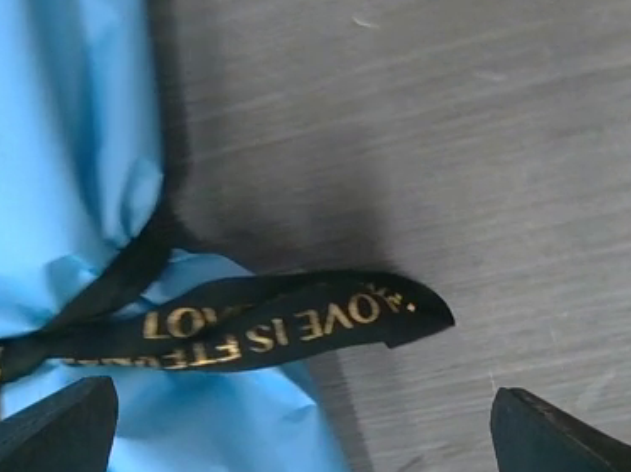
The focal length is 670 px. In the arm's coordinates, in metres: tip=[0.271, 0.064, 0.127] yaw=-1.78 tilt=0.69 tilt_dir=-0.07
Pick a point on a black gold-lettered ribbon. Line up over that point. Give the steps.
Black gold-lettered ribbon: at (259, 322)
Spot straight below the gripper: (325, 340)
Gap right in the image ≈ -0.020 m
Gap up in the image ≈ 0.006 m
Image right, in the arm's axes = (cos(yaw), sin(yaw)) = (cos(-1.78), sin(-1.78)) = (-0.208, -0.978)
Image up, in the arm's axes = (-sin(yaw), cos(yaw)) = (0.978, -0.208)
Move = gap right · image right + gap up · image up = -0.020 · (-0.208, -0.978) + 0.006 · (0.978, -0.208) = (0.010, 0.018) m
New position = tip + move = (0.271, 0.064) + (0.010, 0.018) = (0.281, 0.082) m
Distance to move = √(0.010² + 0.018²) = 0.021 m
Lined up before the move (within 0.02 m)? 0.021 ≥ 0.02, so no
